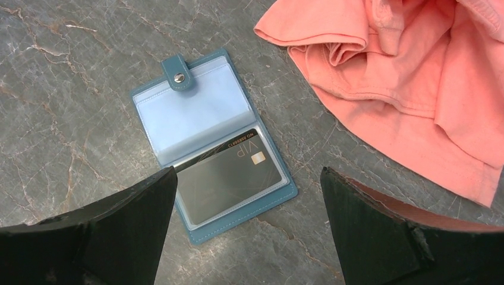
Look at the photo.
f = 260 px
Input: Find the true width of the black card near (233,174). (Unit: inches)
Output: 1.9 inches
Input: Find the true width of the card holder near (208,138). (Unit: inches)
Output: 4.0 inches
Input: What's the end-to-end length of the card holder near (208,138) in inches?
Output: Probably 6.4 inches.
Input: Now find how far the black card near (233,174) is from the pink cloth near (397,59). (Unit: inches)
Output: Roughly 6.7 inches in a straight line.
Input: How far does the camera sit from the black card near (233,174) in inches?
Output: About 8.9 inches from the camera.
